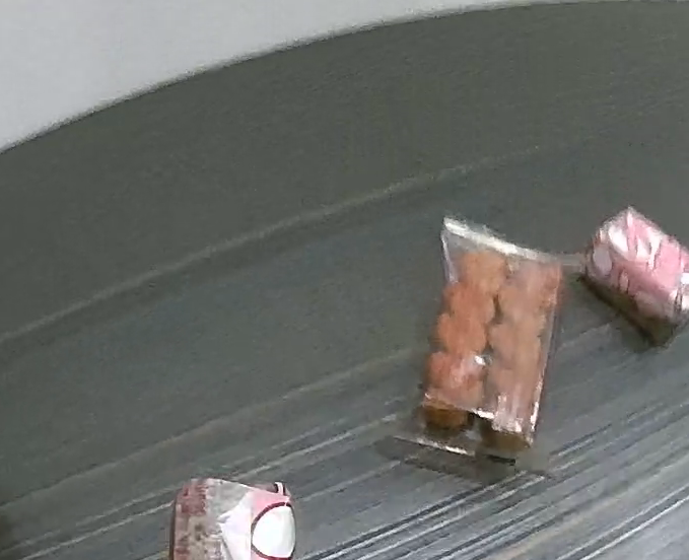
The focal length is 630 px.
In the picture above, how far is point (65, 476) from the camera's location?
0.628ft

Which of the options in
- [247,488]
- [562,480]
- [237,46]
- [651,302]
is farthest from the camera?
[237,46]

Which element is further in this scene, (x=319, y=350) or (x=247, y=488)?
(x=319, y=350)

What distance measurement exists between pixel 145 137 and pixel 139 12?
7.9 centimetres

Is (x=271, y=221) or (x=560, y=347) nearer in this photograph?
(x=560, y=347)

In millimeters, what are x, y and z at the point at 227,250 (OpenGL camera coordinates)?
(-48, 13, -259)

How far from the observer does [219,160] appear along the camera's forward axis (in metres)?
0.301

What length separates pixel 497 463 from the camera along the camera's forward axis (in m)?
0.192

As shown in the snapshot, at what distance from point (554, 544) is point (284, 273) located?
14.2cm

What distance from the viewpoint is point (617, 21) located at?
0.416 m

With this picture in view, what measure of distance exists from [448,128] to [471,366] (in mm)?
158

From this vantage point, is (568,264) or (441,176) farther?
(441,176)

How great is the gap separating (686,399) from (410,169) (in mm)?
155

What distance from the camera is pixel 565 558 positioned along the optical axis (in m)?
0.170

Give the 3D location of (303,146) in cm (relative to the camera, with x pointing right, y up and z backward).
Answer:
(-1.8, 6.6, -30.5)

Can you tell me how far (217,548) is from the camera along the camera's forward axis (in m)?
0.101

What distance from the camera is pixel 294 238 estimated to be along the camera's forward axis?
261mm

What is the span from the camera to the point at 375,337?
226mm

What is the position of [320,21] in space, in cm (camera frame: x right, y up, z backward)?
(-0.9, 16.8, -38.0)

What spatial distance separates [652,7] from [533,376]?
42.4 centimetres

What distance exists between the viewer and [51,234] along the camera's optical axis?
0.905 ft

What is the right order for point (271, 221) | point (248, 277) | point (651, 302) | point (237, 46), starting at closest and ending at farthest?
point (651, 302) < point (248, 277) < point (271, 221) < point (237, 46)

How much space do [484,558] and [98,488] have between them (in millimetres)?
128
